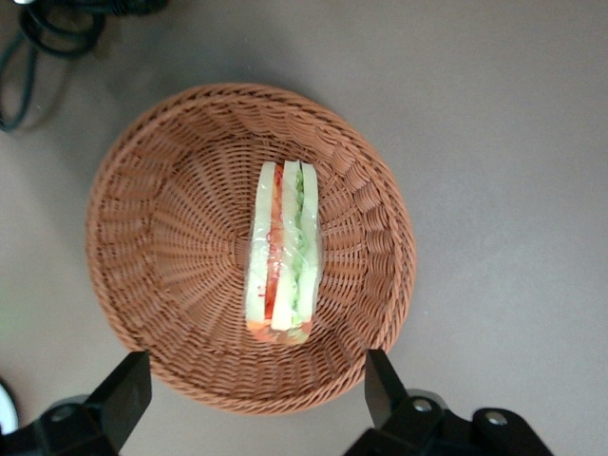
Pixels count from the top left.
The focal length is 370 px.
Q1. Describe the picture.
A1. A wrapped sandwich with white bread and red and green fillings lies in a round woven basket on a grey surface, with black gripper fingers at the bottom and a dark cable at the top left.

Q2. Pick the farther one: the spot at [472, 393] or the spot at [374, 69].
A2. the spot at [472, 393]

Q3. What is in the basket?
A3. a wrapped sandwich

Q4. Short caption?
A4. Wrapped sandwich in a wicker basket

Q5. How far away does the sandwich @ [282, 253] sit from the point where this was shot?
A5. 0.265 m

